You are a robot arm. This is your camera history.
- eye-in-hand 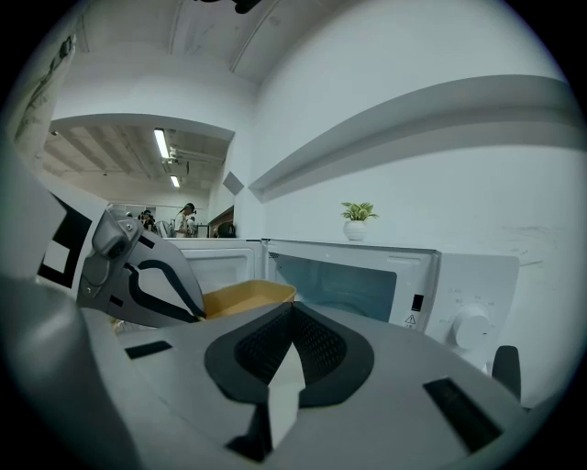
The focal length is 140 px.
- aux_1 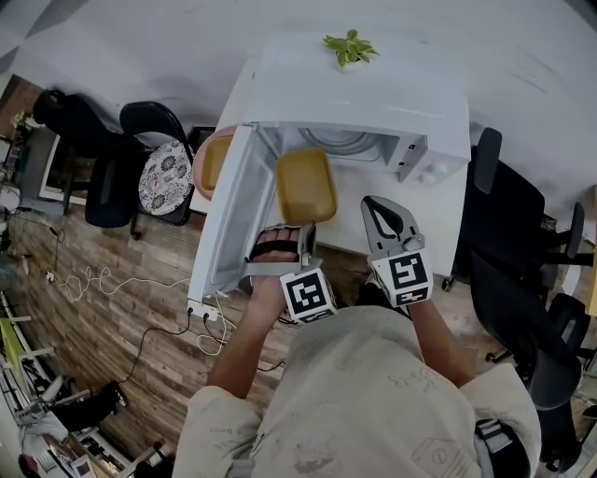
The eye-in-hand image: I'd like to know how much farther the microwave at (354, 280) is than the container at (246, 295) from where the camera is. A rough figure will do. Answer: 206 mm
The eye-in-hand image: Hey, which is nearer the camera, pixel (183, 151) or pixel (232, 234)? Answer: pixel (232, 234)
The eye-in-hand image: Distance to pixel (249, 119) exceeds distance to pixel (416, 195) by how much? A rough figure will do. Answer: 964 mm
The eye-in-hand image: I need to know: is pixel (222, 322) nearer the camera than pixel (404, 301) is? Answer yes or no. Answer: yes
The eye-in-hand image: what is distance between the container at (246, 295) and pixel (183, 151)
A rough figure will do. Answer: 4034 mm
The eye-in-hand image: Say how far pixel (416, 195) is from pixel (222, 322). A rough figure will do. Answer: 613 mm
